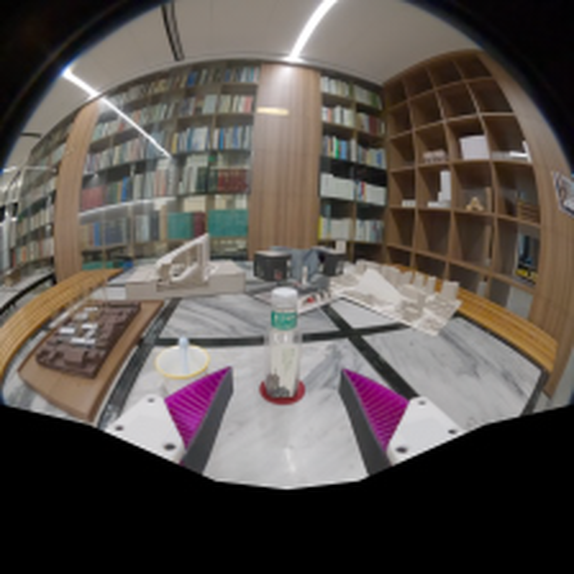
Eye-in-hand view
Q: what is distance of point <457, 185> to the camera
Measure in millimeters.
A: 1486 millimeters
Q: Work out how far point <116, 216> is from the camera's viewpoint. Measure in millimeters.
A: 1901 millimeters
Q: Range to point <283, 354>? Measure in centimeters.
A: 35.1 centimeters
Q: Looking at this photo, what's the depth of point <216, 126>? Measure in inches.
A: 77.9 inches
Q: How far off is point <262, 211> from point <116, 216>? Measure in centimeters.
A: 173.8 centimeters
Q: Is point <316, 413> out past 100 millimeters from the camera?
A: Yes
